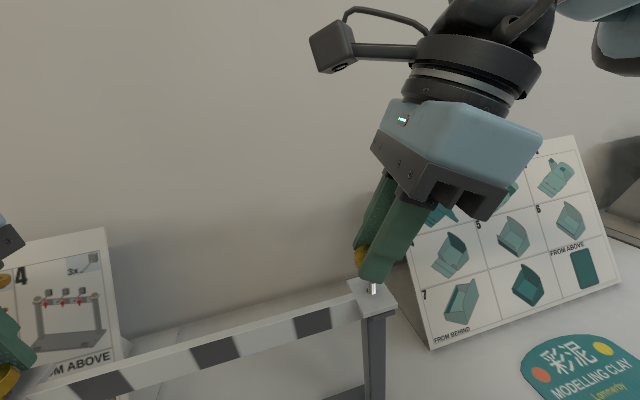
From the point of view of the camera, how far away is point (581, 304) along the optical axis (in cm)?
42.0

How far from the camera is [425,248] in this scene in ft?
1.289

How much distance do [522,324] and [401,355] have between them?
0.221 metres

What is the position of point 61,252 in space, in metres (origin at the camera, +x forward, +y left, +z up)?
(0.313, 0.349, -0.071)

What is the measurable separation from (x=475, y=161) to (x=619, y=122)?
83.4 centimetres

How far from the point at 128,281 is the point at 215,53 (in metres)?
0.420

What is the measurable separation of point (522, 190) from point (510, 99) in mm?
422

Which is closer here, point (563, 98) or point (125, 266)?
point (125, 266)

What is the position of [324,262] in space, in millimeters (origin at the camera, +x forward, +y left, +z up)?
(516, -10, -139)

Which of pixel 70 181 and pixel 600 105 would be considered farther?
pixel 600 105

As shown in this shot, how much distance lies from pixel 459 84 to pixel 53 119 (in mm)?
473

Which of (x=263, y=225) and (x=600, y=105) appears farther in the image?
(x=600, y=105)

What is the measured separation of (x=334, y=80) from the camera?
37.7 centimetres

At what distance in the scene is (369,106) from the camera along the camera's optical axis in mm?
407

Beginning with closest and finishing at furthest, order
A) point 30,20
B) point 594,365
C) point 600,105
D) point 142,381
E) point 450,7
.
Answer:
point 450,7
point 142,381
point 30,20
point 594,365
point 600,105

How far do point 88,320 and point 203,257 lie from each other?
0.544 feet

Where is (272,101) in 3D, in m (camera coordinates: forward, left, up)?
(0.367, 0.075, 0.156)

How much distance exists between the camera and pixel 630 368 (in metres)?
0.325

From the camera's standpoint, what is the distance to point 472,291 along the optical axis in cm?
39.7

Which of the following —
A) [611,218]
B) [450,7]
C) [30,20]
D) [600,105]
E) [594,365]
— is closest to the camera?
[450,7]

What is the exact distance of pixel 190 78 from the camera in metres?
0.330

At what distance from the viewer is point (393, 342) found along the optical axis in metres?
0.397

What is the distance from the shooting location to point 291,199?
439 millimetres
